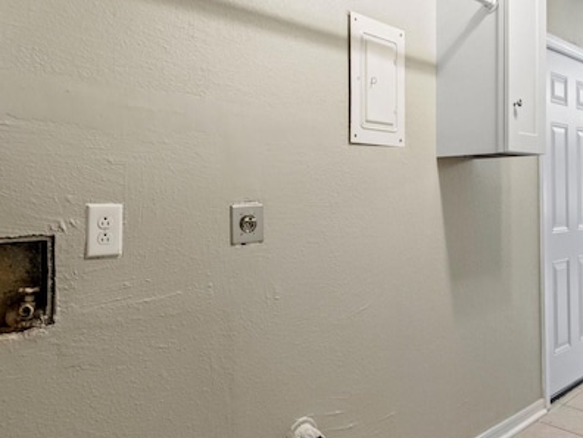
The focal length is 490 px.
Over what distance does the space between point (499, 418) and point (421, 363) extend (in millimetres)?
763

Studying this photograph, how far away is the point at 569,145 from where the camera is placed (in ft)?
9.78

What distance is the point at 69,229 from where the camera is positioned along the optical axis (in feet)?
3.97

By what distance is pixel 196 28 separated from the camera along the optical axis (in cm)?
137

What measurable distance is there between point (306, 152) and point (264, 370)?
705 millimetres

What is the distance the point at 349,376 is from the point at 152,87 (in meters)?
1.19

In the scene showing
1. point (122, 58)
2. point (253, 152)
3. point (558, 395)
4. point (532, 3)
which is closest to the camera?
point (122, 58)

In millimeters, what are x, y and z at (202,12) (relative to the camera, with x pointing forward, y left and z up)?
(1374, 252, 588)

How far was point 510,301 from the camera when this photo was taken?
8.25 feet

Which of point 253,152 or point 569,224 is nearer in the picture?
point 253,152

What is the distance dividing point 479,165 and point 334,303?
1.06 m

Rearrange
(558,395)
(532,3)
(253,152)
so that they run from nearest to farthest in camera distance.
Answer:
(253,152) → (532,3) → (558,395)

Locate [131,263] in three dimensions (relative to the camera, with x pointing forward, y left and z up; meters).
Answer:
(1.30, 0.41, -0.11)

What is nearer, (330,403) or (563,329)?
(330,403)

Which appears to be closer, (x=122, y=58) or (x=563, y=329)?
(x=122, y=58)

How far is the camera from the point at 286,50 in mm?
1562

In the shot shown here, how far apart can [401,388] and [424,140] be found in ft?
3.28

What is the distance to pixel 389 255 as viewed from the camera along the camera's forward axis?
1928 mm

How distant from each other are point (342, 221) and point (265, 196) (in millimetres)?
346

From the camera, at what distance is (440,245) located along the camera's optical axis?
2.13 m

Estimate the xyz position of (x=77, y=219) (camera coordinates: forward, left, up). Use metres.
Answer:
(1.22, 0.51, 0.00)

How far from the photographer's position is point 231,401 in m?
1.52

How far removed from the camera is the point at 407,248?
78.3 inches
